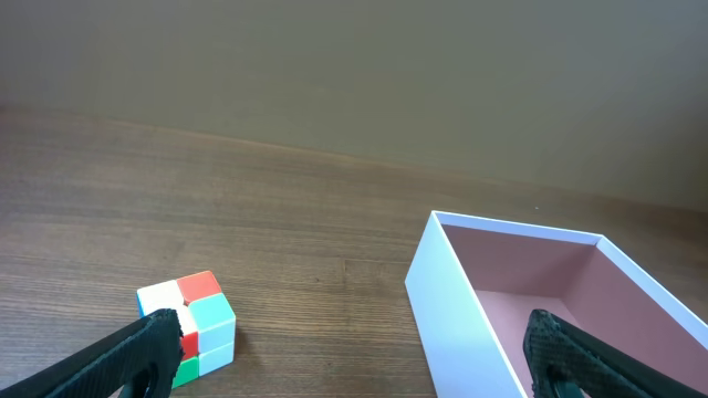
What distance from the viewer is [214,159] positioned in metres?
0.520

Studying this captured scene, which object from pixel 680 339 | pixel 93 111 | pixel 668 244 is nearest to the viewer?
pixel 680 339

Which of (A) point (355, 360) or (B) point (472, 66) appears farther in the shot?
(B) point (472, 66)

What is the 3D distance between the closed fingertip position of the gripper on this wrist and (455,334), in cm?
18.7

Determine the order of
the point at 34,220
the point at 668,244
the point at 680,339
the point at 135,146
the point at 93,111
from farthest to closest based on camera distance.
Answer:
1. the point at 668,244
2. the point at 93,111
3. the point at 135,146
4. the point at 34,220
5. the point at 680,339

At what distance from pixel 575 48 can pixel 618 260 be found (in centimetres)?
39.6

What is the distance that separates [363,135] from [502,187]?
277 mm

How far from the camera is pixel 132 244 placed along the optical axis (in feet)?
1.120

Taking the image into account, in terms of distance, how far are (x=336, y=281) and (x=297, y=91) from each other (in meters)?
0.345

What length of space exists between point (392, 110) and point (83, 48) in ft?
1.551

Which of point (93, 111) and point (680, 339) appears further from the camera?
point (93, 111)

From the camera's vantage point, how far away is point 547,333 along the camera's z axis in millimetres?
85

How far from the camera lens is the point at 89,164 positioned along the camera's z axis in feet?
1.457

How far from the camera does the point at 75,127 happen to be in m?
0.518

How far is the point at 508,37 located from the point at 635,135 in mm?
337

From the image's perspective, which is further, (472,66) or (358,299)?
(472,66)

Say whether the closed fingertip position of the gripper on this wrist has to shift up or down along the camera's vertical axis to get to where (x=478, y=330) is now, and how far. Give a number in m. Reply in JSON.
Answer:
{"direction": "down", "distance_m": 0.049}

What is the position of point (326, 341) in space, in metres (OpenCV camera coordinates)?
(-0.023, 0.116, 0.296)

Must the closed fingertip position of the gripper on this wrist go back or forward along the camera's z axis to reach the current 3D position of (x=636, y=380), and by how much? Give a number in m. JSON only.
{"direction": "back", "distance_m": 0.036}

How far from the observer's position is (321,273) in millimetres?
364

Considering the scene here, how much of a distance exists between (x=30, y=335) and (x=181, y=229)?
15.1 cm

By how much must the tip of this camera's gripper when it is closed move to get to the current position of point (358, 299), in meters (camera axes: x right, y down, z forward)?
(0.005, 0.061, 0.250)

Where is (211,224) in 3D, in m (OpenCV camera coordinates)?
(-0.157, 0.027, 0.393)

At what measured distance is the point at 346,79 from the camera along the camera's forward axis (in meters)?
0.573

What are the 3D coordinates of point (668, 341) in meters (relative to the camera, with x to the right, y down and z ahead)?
(0.252, 0.113, 0.286)

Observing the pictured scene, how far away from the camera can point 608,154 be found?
27.04 inches

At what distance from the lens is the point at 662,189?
744 millimetres
